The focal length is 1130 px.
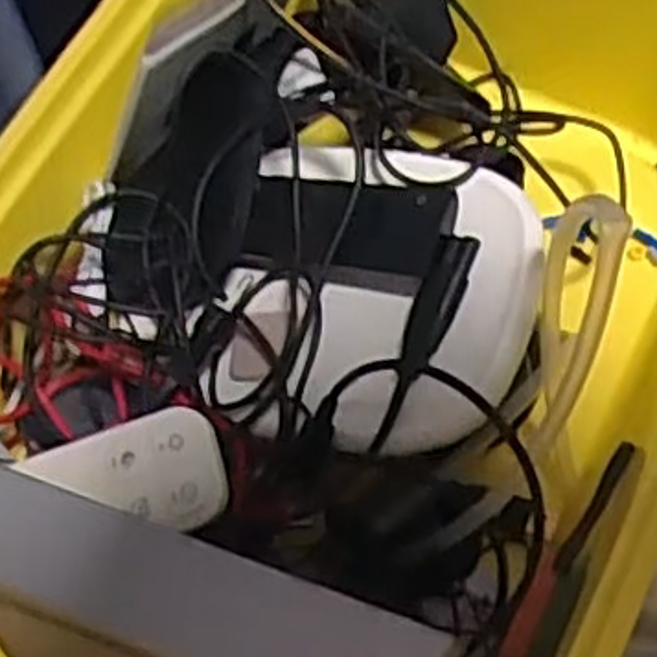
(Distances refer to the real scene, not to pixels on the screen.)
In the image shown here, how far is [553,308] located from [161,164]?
7.21 inches

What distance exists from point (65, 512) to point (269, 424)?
107mm

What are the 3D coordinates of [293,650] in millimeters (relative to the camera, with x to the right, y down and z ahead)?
(-12, 105, 363)

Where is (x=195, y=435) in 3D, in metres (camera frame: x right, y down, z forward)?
(-0.050, 0.041, 0.429)

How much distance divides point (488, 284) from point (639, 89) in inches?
7.04

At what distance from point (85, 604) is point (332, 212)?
0.624 feet

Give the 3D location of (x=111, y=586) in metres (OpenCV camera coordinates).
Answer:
(-0.072, 0.086, 0.375)

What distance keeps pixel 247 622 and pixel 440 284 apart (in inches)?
6.20

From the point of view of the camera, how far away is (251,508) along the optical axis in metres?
0.443

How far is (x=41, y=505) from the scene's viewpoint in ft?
1.266

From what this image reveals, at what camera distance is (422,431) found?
0.440 metres

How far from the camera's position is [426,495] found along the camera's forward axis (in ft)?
1.453

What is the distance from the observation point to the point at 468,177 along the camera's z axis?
1.547ft

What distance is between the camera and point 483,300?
0.455 metres

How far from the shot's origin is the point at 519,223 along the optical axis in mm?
450

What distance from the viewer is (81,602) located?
37.7cm

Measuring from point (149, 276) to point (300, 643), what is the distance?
0.189m

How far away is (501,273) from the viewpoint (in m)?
0.451
